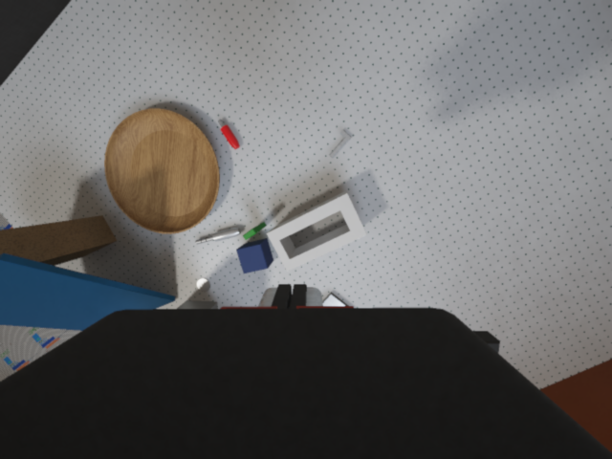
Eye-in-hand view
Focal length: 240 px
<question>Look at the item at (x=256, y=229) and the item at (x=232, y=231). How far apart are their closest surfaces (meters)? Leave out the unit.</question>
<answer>0.020</answer>
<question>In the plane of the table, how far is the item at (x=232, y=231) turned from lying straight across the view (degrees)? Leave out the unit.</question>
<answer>15</answer>
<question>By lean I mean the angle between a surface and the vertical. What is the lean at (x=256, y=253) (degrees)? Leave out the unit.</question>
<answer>89</answer>
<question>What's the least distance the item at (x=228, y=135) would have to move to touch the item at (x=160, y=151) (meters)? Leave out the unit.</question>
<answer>0.020</answer>
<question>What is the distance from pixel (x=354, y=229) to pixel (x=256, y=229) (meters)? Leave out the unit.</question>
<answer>0.115</answer>
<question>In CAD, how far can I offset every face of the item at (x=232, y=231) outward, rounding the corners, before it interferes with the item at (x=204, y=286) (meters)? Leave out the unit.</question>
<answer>0.054</answer>
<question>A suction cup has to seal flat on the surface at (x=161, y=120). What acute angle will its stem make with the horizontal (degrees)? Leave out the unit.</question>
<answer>57</answer>
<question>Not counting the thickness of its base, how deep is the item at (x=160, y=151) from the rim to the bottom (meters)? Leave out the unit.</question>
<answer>0.017</answer>
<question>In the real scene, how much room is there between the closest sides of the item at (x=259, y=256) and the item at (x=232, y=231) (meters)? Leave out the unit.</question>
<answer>0.014</answer>
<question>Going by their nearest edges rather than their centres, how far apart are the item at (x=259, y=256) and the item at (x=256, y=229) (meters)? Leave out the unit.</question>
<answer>0.011</answer>
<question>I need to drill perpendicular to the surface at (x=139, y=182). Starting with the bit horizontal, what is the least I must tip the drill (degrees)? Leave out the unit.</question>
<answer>90</answer>
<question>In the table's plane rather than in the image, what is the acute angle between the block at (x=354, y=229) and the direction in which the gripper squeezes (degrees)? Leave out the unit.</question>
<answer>26</answer>
